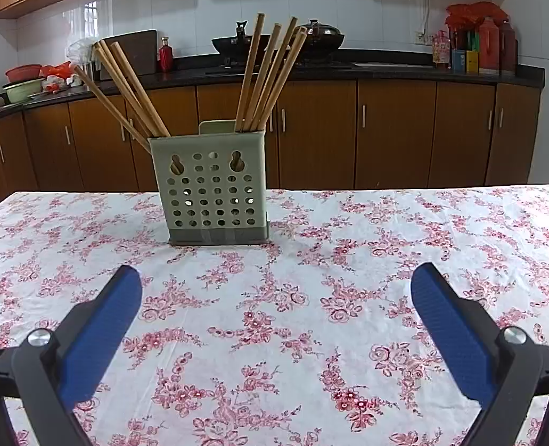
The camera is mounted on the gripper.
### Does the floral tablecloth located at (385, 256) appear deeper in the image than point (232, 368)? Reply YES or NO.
YES

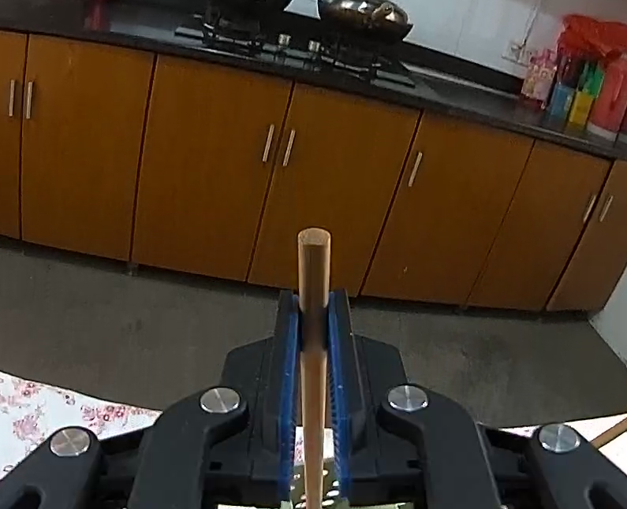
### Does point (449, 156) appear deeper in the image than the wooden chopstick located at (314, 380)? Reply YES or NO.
YES

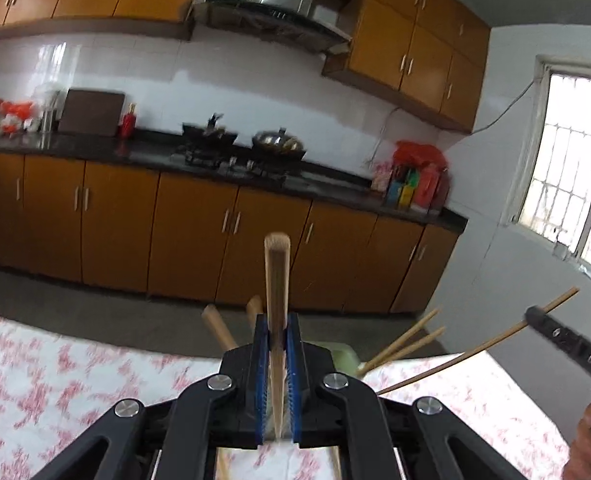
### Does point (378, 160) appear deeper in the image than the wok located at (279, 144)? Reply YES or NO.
YES

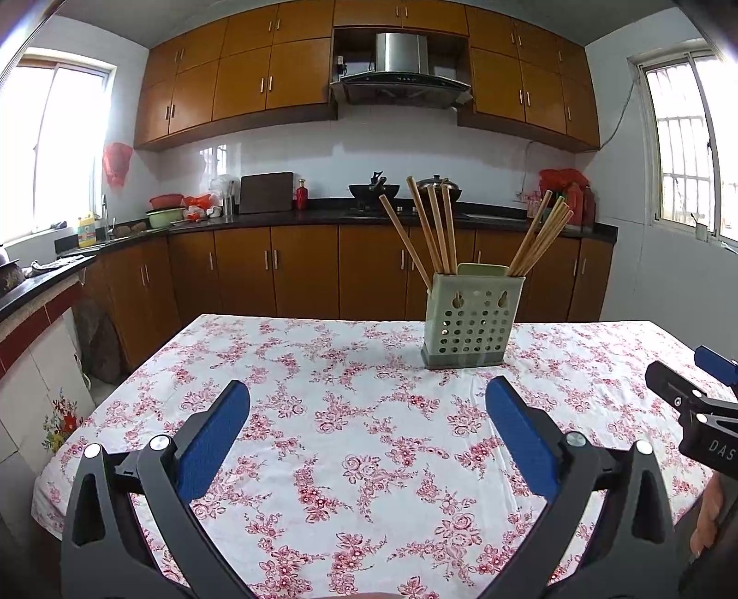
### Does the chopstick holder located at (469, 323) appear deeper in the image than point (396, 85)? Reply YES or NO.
NO

